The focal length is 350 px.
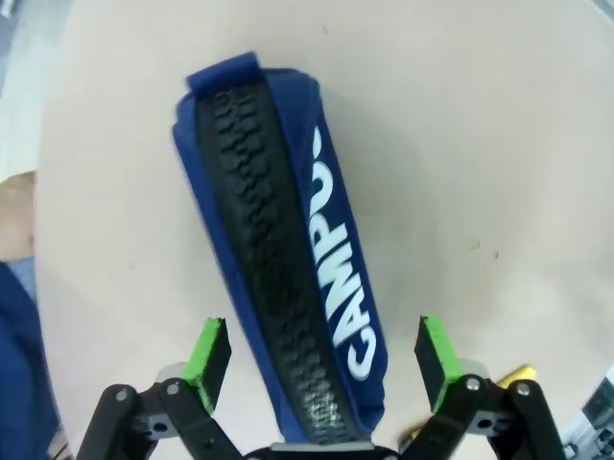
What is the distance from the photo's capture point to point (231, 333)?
0.794 feet

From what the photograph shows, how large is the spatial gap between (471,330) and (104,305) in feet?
0.95

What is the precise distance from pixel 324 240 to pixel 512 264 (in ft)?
0.49

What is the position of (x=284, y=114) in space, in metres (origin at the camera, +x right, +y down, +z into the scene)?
(-0.009, -0.047, 0.125)

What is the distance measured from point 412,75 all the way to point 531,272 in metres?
0.17

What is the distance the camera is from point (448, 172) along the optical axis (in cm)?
20.4

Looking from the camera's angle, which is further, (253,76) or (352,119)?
(352,119)

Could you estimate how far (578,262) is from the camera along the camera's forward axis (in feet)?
0.73

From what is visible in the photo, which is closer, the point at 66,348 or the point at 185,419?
the point at 185,419

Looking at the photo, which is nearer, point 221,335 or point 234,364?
point 221,335

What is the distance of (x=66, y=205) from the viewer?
8.39 inches

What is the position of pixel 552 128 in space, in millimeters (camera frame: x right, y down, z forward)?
(174, -77, 192)

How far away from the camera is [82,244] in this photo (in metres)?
0.22

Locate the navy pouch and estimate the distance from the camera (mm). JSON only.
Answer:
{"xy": [288, 240], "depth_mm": 118}

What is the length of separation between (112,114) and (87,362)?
21.9 cm

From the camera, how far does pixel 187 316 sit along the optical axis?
9.35 inches

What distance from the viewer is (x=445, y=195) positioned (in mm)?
209

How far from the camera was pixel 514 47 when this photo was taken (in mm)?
177
